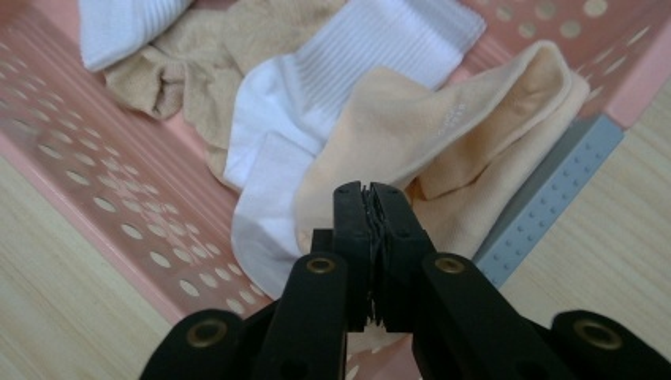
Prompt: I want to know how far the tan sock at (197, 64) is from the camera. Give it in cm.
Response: The depth is 19.2 cm.

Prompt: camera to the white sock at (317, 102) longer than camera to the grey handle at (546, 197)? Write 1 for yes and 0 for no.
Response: 1

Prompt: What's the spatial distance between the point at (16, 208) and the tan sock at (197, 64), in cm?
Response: approx 13.5 cm

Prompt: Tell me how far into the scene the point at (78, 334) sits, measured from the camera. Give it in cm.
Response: About 19.0 cm.

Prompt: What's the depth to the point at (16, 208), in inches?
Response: It's 7.8 in away.

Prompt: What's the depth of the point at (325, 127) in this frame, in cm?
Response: Around 17.5 cm.

